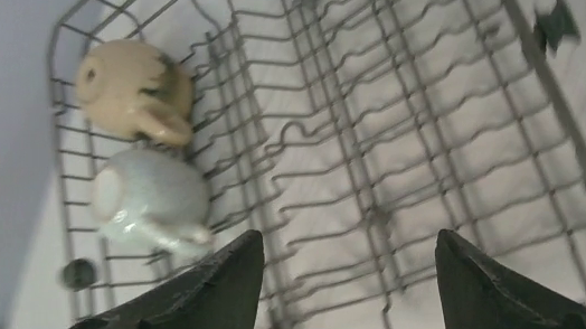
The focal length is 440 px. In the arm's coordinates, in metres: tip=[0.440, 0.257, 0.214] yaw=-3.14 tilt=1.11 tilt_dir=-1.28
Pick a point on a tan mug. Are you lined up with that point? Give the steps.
Tan mug: pixel (134, 88)
Spot straight below the gripper: (484, 239)
Error right in the picture ~ -0.306 m
Error up in the picture ~ 0.143 m
Picture right, in the arm's axes = (cos(yaw), sin(yaw)) = (cos(-3.14), sin(-3.14)) = (-1.000, -0.002)
Picture up, in the arm's axes = (-sin(yaw), cos(yaw)) = (0.002, -1.000)
Move = error right * picture right + error up * picture up = -0.306 * (-1.000, -0.002) + 0.143 * (0.002, -1.000) = (0.306, -0.142) m
Goal = tip + move = (0.440, 0.257) + (0.306, -0.142) = (0.746, 0.115) m
Length of the move = sqrt(0.306**2 + (-0.142)**2) = 0.337 m
Lined up (within 0.02 m)? 0.337 >= 0.02, so no
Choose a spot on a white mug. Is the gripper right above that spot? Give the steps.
White mug: pixel (152, 197)
Spot straight below the gripper: (484, 239)
Error right in the picture ~ -0.269 m
Error up in the picture ~ 0.037 m
Picture right, in the arm's axes = (cos(yaw), sin(yaw)) = (cos(-3.14), sin(-3.14)) = (-1.000, -0.002)
Picture up, in the arm's axes = (-sin(yaw), cos(yaw)) = (0.002, -1.000)
Move = error right * picture right + error up * picture up = -0.269 * (-1.000, -0.002) + 0.037 * (0.002, -1.000) = (0.269, -0.036) m
Goal = tip + move = (0.440, 0.257) + (0.269, -0.036) = (0.709, 0.221) m
Length of the move = sqrt(0.269**2 + (-0.036)**2) = 0.271 m
Lined up (within 0.02 m)? 0.271 >= 0.02, so no
